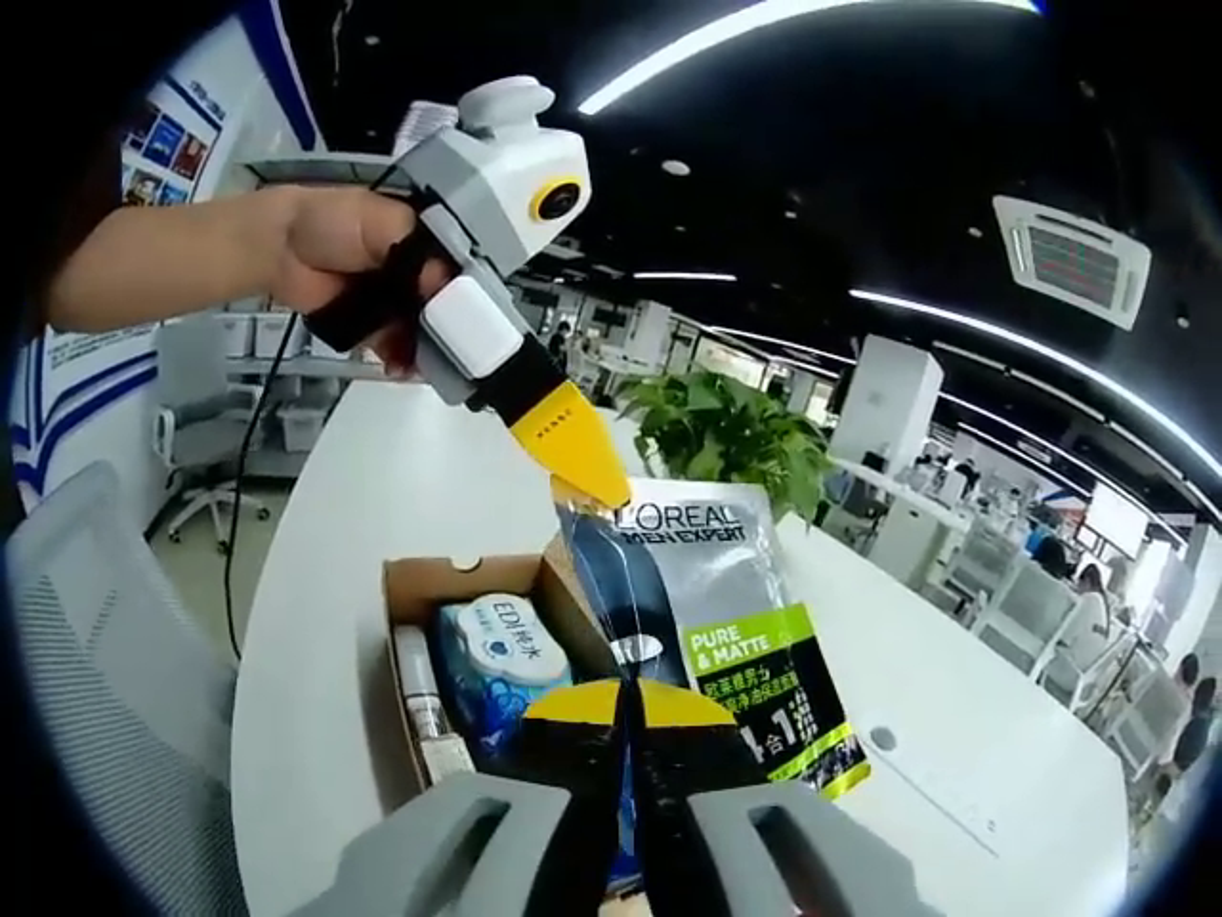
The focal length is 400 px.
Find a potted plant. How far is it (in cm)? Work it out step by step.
Location: (711, 428)
Endpoints: (625, 400), (822, 475)
Apparent span = sqrt((822 - 625)^2 + (475 - 400)^2) = 211 px
Real span ≈ 34.0 cm
Depth = focal length * real span / apparent span = 400 * 34.0 / 211 = 64.5 cm
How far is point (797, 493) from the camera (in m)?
0.598
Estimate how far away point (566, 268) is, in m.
5.951
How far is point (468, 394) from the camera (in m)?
0.130
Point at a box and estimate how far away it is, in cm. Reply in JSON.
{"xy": [417, 583], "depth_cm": 31.0}
